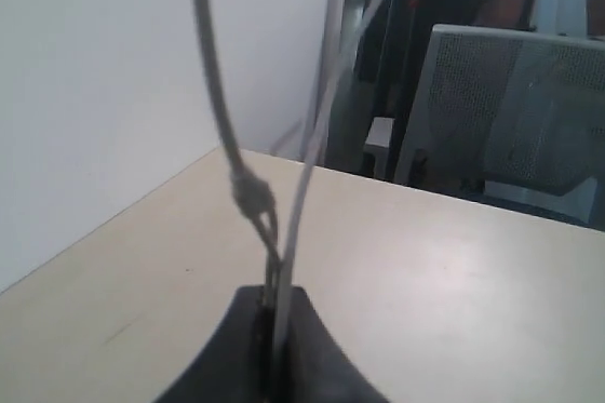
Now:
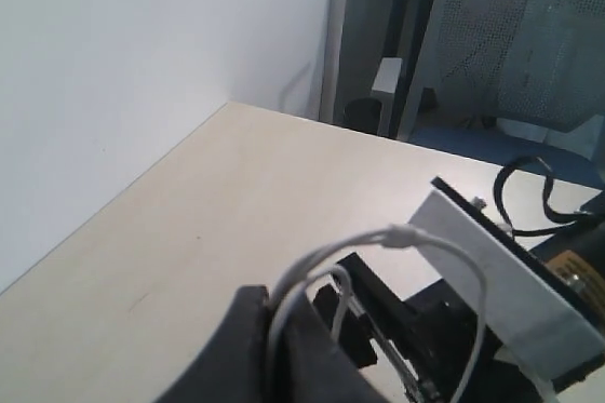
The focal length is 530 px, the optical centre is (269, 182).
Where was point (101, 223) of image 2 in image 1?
[79, 253]
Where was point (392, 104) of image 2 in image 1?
[386, 159]
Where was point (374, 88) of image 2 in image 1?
[367, 142]
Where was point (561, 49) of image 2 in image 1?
[548, 114]
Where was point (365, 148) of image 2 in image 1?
[364, 191]
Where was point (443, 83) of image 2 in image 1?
[433, 146]
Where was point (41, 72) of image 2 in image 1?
[31, 74]
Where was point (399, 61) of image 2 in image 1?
[390, 120]
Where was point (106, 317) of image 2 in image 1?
[80, 349]
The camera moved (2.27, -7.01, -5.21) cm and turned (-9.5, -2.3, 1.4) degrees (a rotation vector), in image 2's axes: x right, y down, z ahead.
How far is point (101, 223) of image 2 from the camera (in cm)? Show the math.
Match in image 1: (79, 253)
Lens distortion: small
Without the rotation = (79, 253) rotated by (9.5, 2.3, -1.4) degrees = (105, 169)
Disparity in y = 169 - 223 = -54 px
Pixels from centre = 169 - 182 = -13 px
Depth = (focal length * move down - pixels from centre * move ahead) / disparity = (530 * (-7.01) - (-13) * (-5.21)) / (-54) = (-3715.3 - 67.73) / (-54) = -3783.03 / (-54) = 70.1 cm
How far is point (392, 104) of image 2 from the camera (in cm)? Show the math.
Match in image 1: (386, 159)
Lens distortion: small
Without the rotation = (386, 159) rotated by (9.5, 2.3, -1.4) degrees = (410, 66)
Disparity in y = 66 - 104 = -38 px
Pixels from centre = 66 - 182 = -116 px
Depth = (focal length * move down - pixels from centre * move ahead) / disparity = (530 * (-7.01) - (-116) * (-5.21)) / (-38) = (-3715.3 - 604.36) / (-38) = -4319.66 / (-38) = 113.7 cm
